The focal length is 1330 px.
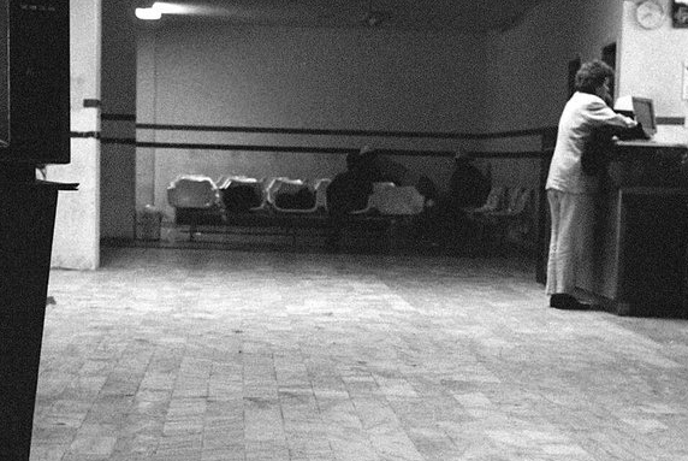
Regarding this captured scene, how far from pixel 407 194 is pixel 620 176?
5645 mm

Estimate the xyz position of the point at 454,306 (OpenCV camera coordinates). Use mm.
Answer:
(718, 498, 8766)

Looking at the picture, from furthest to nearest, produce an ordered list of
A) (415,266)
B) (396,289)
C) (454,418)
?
(415,266) > (396,289) > (454,418)

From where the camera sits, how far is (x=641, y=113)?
397 inches

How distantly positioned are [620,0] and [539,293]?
3012mm

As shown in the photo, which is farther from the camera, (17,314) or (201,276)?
(201,276)

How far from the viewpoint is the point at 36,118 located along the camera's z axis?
215 cm

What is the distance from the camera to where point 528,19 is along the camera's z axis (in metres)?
16.4

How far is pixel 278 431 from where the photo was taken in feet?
14.7

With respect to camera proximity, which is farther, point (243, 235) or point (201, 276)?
point (243, 235)

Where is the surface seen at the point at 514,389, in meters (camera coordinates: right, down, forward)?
(0.70, 0.66, 5.52)

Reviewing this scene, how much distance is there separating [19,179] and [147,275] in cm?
829

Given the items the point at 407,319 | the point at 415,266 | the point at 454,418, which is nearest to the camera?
the point at 454,418

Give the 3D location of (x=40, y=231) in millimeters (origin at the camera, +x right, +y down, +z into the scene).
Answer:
(-498, 1, 2173)

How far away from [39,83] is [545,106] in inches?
535

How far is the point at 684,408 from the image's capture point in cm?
517

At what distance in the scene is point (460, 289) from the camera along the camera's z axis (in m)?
9.98

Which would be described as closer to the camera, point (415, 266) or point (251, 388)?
point (251, 388)

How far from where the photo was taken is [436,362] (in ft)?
20.4

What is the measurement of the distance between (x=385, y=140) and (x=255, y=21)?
2459mm

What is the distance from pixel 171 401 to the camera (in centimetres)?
499

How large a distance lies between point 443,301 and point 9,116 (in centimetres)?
706

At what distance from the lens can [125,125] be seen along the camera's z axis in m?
14.3
